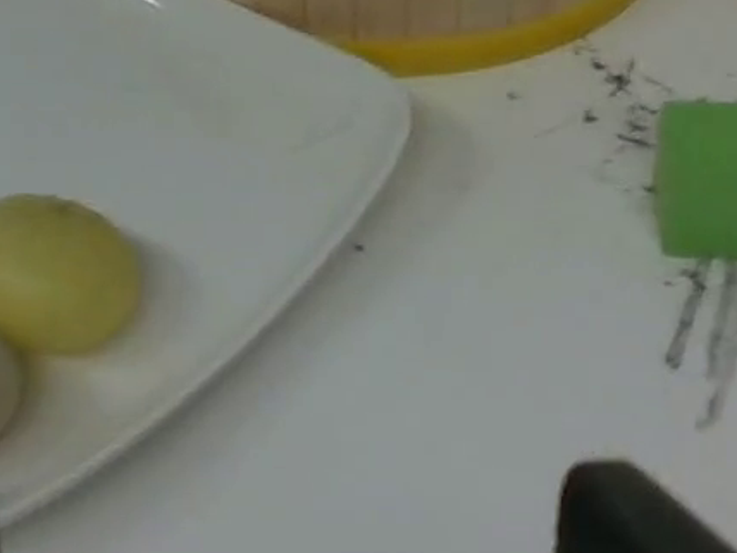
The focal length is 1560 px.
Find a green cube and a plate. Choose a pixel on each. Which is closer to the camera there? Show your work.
Green cube: pixel (722, 183), depth ≈ 45.5 cm
Plate: pixel (4, 68), depth ≈ 56.6 cm
Comparison: 45.5 < 56.6
Answer: green cube
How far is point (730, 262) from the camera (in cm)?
47.3
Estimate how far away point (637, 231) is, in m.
0.486
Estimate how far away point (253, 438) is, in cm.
43.9
